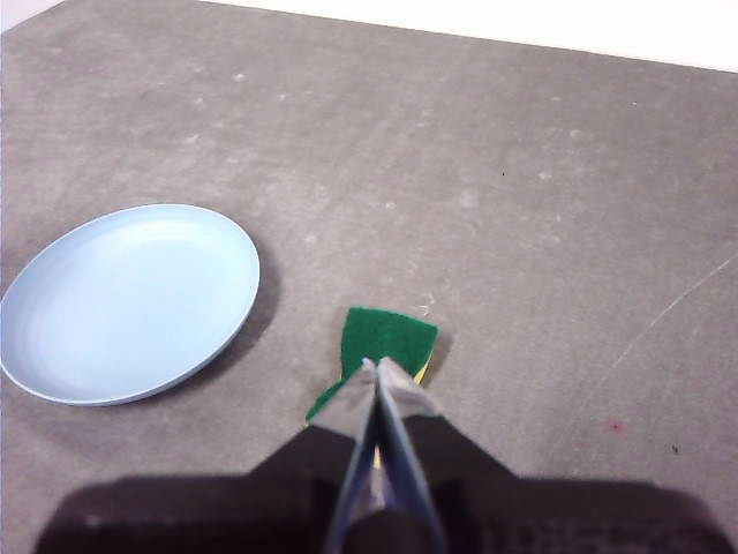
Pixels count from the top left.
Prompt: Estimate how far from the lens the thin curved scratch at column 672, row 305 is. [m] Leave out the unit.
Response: 0.409

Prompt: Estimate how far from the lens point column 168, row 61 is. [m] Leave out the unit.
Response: 0.712

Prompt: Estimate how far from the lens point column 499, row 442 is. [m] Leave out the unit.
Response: 0.342

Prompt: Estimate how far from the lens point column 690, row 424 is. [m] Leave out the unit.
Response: 0.344

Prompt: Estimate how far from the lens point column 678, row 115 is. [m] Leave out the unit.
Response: 0.580

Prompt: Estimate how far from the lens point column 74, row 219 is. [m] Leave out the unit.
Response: 0.504

